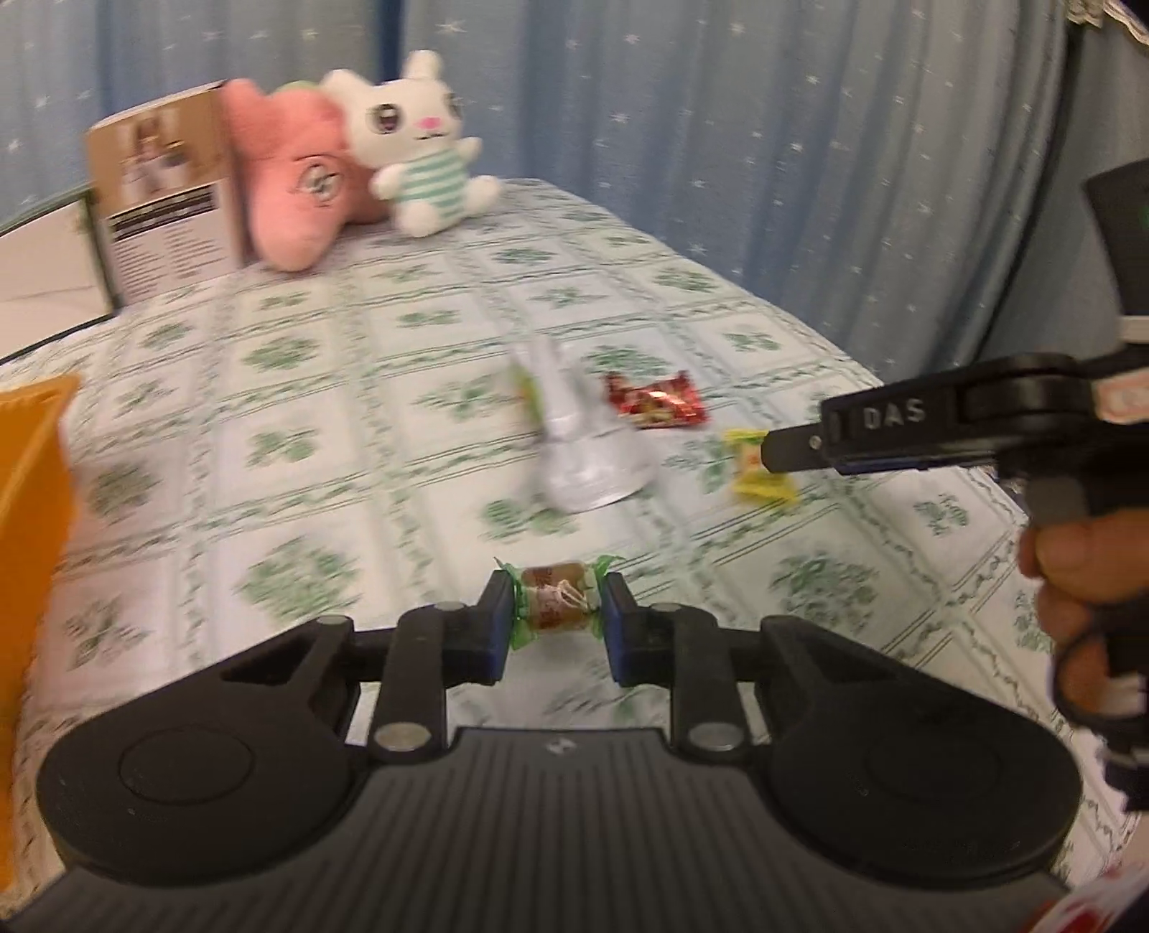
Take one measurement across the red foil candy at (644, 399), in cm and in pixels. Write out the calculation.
True span ≈ 4.8 cm
Opposite edges: (609, 400), (699, 399)
Span in pixels = √((699 − 609)² + (400 − 399)²) = 90 px
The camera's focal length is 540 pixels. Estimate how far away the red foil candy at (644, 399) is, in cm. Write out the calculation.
Distance from the camera = focal length × true span ÷ span in pixels = 540 × 4.8 ÷ 90 = 28.8 cm
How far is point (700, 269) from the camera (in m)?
0.422
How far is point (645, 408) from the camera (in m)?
0.269
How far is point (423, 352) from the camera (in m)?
0.310
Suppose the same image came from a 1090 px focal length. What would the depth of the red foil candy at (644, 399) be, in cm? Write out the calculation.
Distance from the camera = focal length × true span ÷ span in pixels = 1090 × 4.8 ÷ 90 = 58.1 cm
